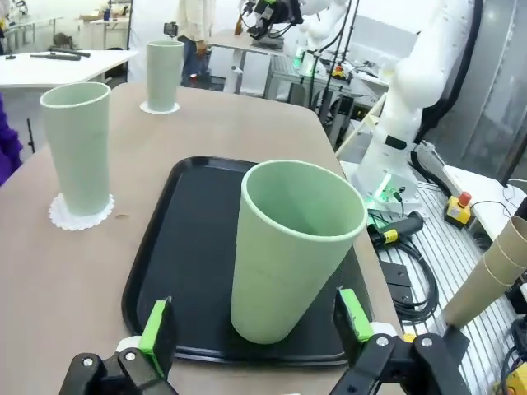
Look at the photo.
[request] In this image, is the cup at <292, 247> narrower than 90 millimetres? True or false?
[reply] True.
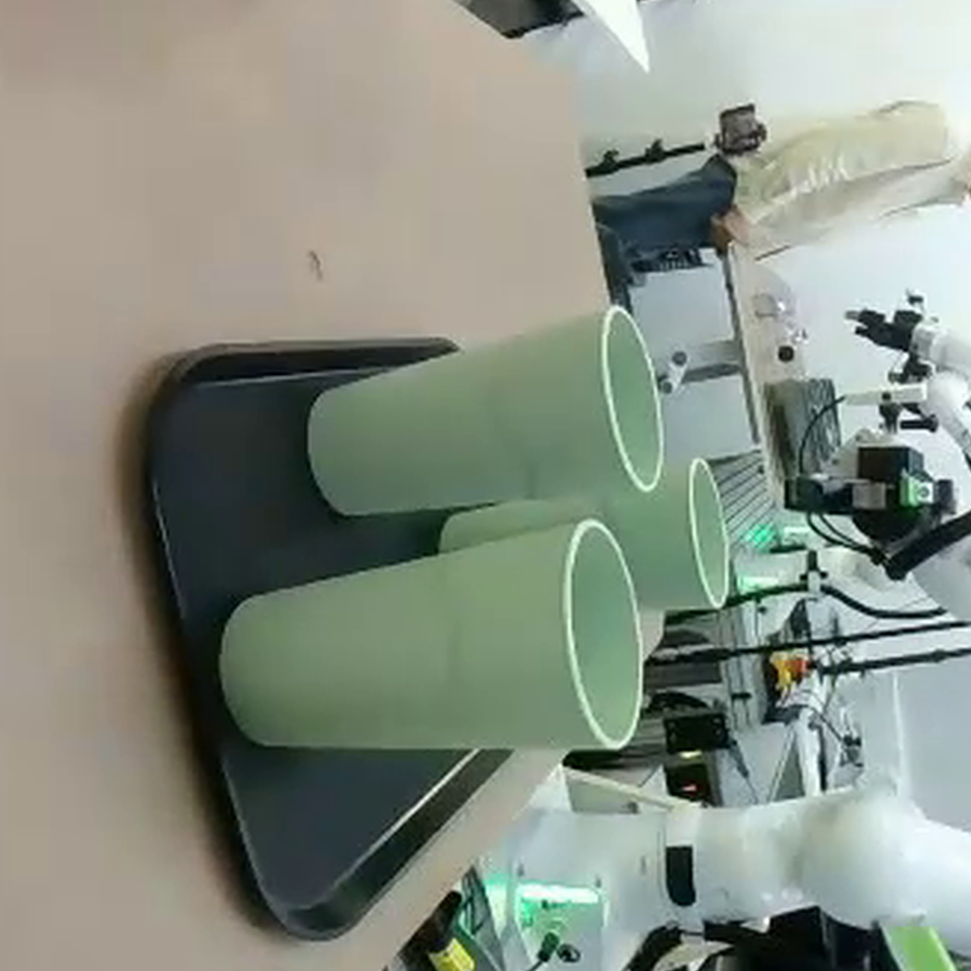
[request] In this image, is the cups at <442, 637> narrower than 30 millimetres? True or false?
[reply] False.
